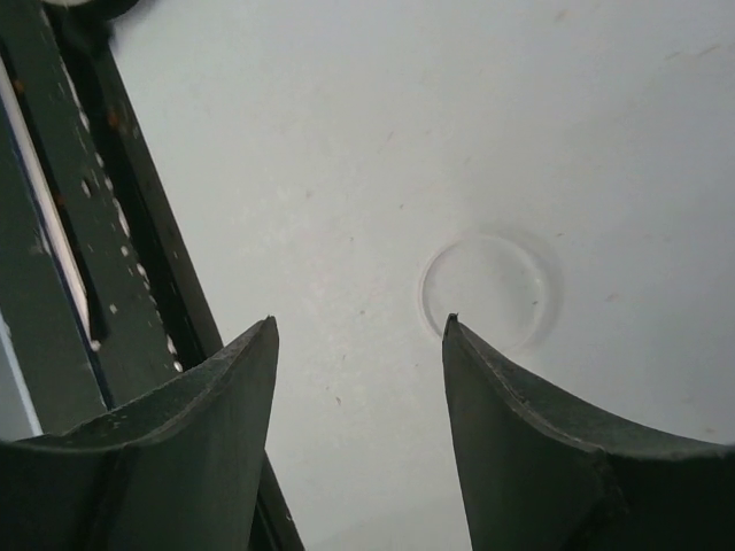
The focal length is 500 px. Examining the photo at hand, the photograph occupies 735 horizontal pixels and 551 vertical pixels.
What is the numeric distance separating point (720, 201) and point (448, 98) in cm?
14.0

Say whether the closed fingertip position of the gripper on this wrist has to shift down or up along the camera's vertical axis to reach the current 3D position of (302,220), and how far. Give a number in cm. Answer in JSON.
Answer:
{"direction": "up", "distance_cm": 4.9}

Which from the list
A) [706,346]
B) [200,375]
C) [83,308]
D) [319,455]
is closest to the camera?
[200,375]

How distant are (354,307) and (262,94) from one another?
0.453 ft

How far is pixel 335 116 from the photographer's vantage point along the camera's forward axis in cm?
28.2

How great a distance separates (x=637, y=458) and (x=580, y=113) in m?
0.238

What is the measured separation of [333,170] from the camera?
0.282 m

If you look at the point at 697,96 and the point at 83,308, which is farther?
the point at 83,308

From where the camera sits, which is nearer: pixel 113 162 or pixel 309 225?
pixel 309 225

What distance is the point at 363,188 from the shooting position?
27.7cm

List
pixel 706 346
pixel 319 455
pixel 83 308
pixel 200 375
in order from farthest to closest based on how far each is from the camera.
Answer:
pixel 83 308 > pixel 319 455 > pixel 706 346 > pixel 200 375

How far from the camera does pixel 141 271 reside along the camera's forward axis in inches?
12.41

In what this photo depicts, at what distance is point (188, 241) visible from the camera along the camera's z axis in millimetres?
306

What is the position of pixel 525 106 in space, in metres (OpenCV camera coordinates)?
(0.081, -0.087, 0.254)

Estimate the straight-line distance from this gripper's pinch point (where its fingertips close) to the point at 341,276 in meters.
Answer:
0.132

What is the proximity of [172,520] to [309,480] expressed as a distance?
0.761 ft

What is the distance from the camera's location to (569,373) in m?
0.248

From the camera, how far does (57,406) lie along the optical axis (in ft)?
1.076

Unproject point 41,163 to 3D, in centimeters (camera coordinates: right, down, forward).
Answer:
(-22.6, -7.8, 33.9)

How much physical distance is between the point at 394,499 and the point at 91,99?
322 mm

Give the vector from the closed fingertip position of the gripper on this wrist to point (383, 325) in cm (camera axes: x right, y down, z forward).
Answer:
(1.1, 1.1, 12.4)

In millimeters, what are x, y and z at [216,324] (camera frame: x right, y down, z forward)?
(-94, 30, 306)

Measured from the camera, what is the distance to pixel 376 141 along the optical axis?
10.84 inches

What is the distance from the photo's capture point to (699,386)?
0.763 feet

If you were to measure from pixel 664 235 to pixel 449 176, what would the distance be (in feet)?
0.354

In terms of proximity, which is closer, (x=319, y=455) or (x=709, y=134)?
(x=709, y=134)

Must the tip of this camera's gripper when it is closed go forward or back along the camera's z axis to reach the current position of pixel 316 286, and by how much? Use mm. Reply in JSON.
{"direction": "forward", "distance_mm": 135}
